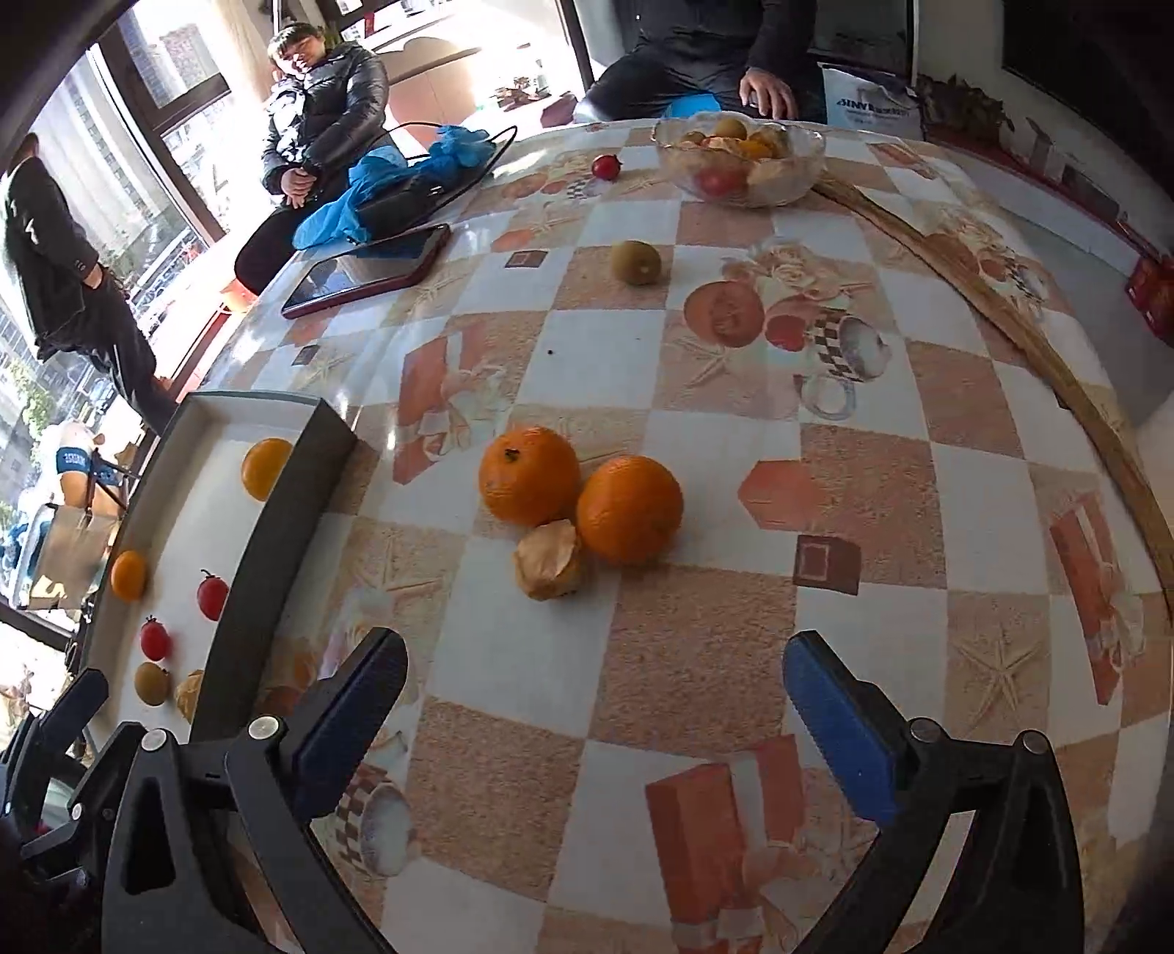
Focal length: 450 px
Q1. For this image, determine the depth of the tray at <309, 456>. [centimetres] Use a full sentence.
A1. The estimated depth of the tray at <309, 456> from the camera is 18.5 centimetres.

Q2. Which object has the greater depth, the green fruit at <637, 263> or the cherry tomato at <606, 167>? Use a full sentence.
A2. Between the green fruit at <637, 263> and the cherry tomato at <606, 167>, the more distant from the lens is the cherry tomato.

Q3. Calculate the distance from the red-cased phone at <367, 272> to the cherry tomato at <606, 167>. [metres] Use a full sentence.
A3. In the real scene, the red-cased phone at <367, 272> and the cherry tomato at <606, 167> are separated by 0.205 metres, point to point.

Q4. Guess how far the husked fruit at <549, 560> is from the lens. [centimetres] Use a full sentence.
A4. In this image, the depth of the husked fruit at <549, 560> is roughly 14.4 centimetres.

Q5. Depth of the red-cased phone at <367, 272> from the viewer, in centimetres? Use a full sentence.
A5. In camera coordinates, the red-cased phone at <367, 272> has a depth of 29.2 centimetres.

